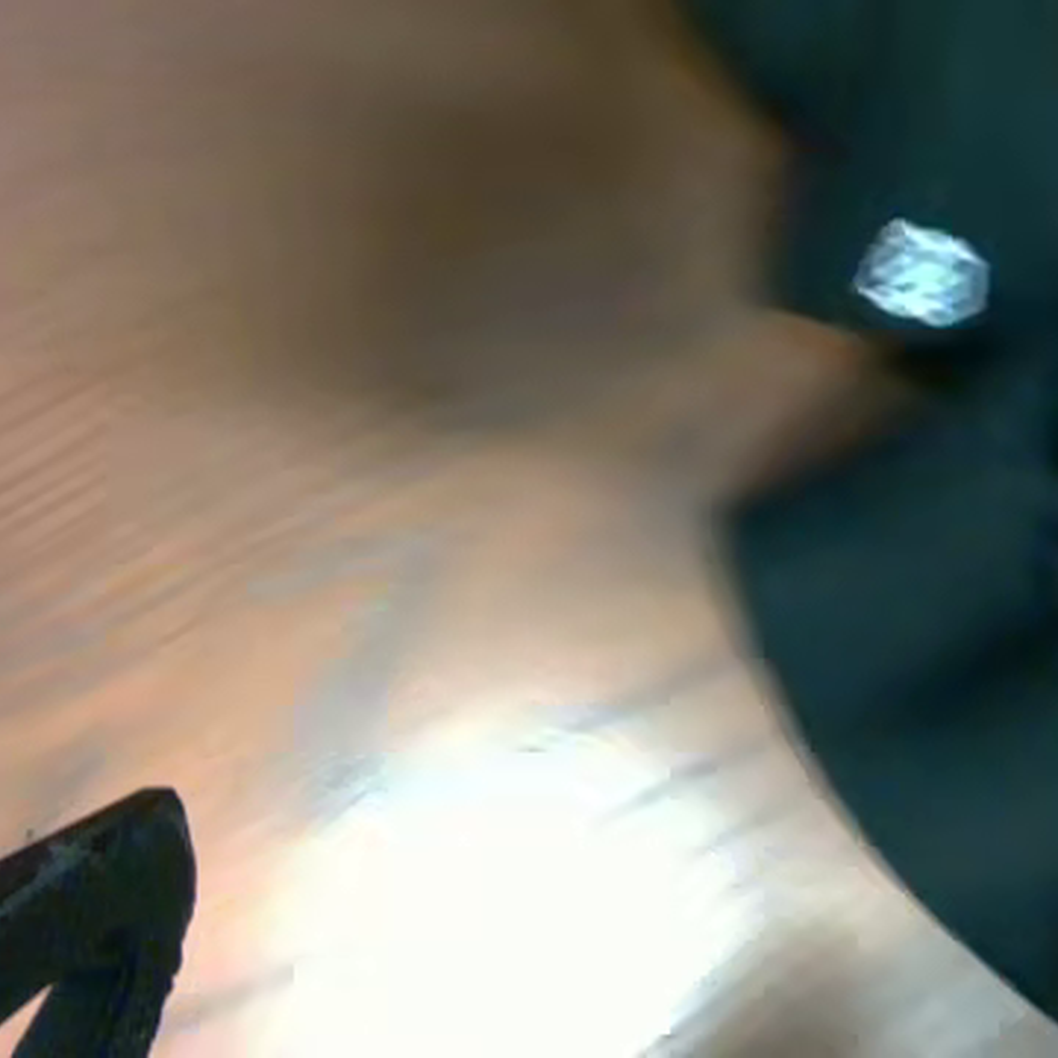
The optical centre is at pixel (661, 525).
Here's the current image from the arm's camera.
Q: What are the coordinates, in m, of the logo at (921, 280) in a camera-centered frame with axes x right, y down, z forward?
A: [0.054, -0.051, 0.199]
